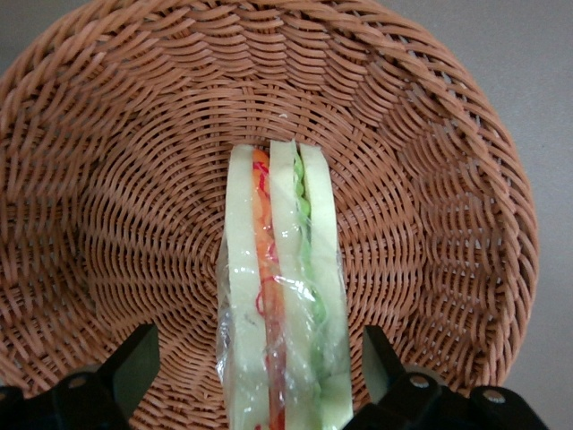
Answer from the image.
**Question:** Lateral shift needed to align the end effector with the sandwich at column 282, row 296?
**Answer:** Right 0.9 centimetres.

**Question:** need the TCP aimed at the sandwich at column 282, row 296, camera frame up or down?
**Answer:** Up.

